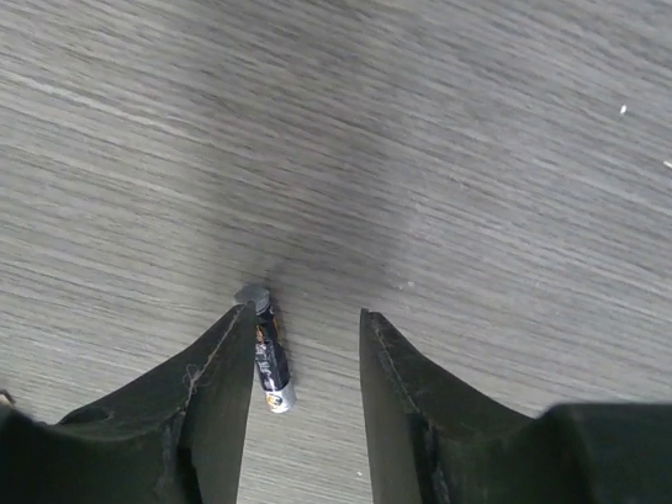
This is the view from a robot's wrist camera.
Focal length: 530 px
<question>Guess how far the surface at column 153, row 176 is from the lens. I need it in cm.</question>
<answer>14.0</answer>
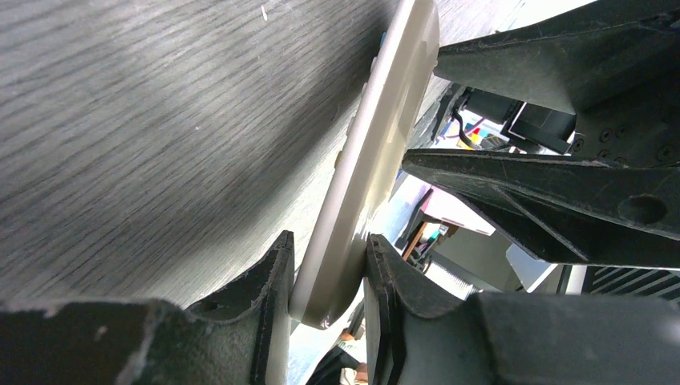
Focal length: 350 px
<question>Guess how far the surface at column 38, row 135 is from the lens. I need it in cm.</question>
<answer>5.7</answer>
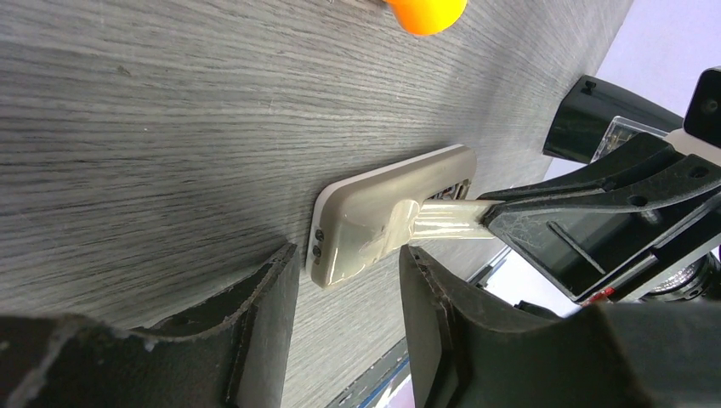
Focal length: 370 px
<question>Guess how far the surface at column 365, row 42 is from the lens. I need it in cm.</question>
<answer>12.9</answer>
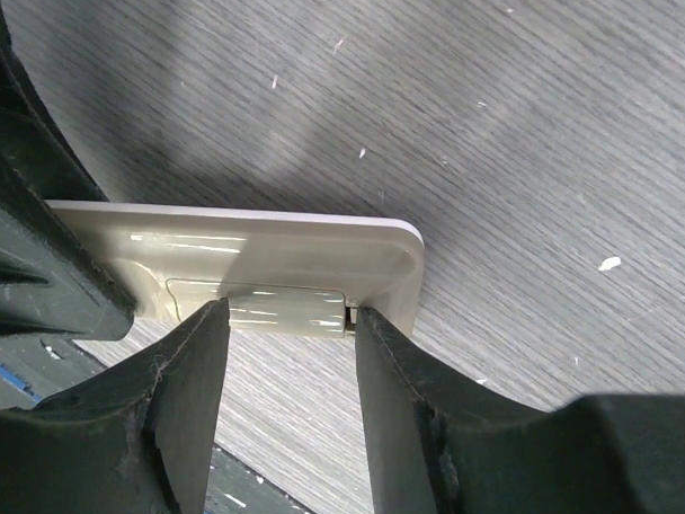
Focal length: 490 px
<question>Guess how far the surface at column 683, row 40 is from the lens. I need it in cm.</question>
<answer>12.1</answer>
